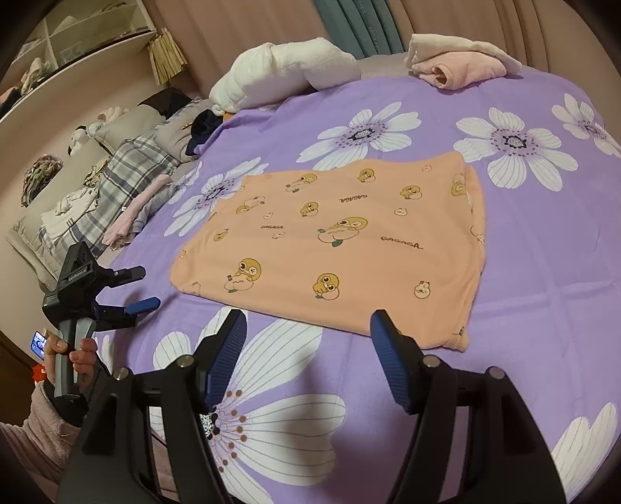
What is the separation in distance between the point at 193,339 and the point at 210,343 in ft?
0.545

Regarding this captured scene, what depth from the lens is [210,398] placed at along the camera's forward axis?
0.215 feet

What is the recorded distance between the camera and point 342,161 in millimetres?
370

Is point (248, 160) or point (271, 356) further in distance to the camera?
point (248, 160)

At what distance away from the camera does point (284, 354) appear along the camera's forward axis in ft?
0.579

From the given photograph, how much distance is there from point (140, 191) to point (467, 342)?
107.5 centimetres

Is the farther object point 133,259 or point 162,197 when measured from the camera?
point 162,197

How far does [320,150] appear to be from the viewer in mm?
433

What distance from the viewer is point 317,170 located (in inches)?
14.92

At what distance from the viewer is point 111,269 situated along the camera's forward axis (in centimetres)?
21.3

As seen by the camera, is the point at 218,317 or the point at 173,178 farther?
the point at 173,178

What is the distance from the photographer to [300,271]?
0.726 ft

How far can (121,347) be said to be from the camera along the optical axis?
0.253m

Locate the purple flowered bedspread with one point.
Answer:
(543, 279)

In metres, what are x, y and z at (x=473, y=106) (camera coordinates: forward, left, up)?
(0.322, -0.323, 0.292)

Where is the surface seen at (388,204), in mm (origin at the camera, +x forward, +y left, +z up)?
(238, -81, 51)

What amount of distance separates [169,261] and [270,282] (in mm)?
241

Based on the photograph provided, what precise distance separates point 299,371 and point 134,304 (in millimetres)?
273
